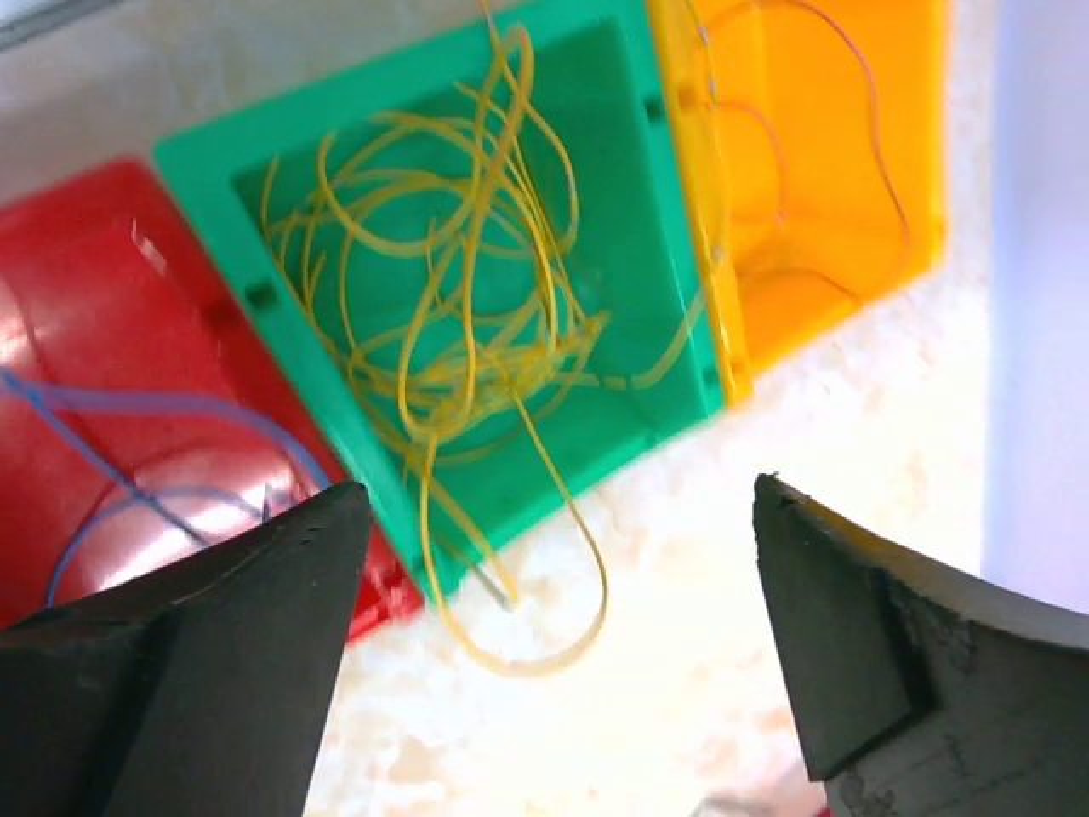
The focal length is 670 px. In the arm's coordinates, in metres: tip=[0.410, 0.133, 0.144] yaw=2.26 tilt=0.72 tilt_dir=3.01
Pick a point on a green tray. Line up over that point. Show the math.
Green tray: pixel (599, 84)
Where the gripper would land: (382, 354)
Gap right in the image ≈ 0.049 m
Gap up in the image ≈ 0.088 m
Image right, in the arm's axes = (cos(yaw), sin(yaw)) = (cos(2.26), sin(2.26)) = (-0.636, 0.772)
Image up, in the arm's axes = (-sin(yaw), cos(yaw)) = (-0.772, -0.636)
Move = gap right * image right + gap up * image up = 0.049 * (-0.636, 0.772) + 0.088 * (-0.772, -0.636) = (-0.099, -0.018) m
Target = tip + move = (0.410, 0.133) + (-0.099, -0.018) = (0.311, 0.115) m
Distance to move = sqrt((-0.099)^2 + (-0.018)^2) = 0.101 m
Lined up before moving (within 0.02 m)? 0.101 >= 0.02, so no
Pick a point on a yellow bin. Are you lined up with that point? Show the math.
Yellow bin: pixel (807, 106)
Where the gripper would land: (382, 354)
Gap right in the image ≈ 0.179 m
Gap up in the image ≈ 0.084 m
Image right, in the arm's axes = (cos(yaw), sin(yaw)) = (cos(2.26), sin(2.26)) = (-0.636, 0.772)
Image up, in the arm's axes = (-sin(yaw), cos(yaw)) = (-0.772, -0.636)
Move = gap right * image right + gap up * image up = 0.179 * (-0.636, 0.772) + 0.084 * (-0.772, -0.636) = (-0.179, 0.085) m
Target = tip + move = (0.410, 0.133) + (-0.179, 0.085) = (0.231, 0.218) m
Distance to move = sqrt((-0.179)^2 + 0.085^2) = 0.198 m
Lined up (within 0.02 m)? 0.198 >= 0.02, so no
